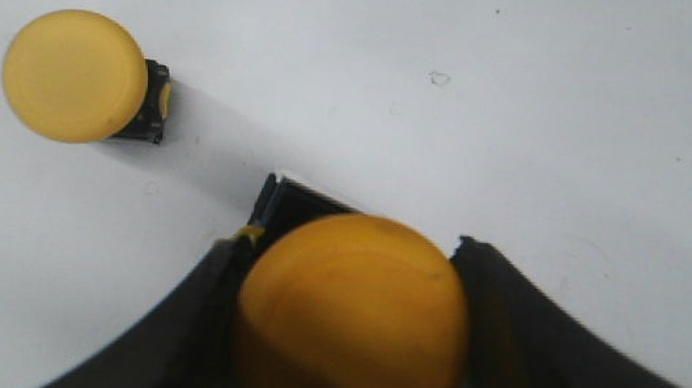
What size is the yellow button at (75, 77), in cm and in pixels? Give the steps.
True size ~ 3.7 cm
Edge pixels: (75, 11), (75, 141)
Apparent size = 141 - 11 = 130 px
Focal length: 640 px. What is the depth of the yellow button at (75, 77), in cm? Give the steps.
Distance = focal length * true size / apparent size = 640 * 3.7 / 130 = 18.2 cm
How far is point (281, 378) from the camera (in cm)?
10.3
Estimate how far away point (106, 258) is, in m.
0.248
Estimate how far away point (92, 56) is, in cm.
18.1
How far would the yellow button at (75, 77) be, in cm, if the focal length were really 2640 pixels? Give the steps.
Distance = focal length * true size / apparent size = 2640 * 3.7 / 130 = 75.1 cm
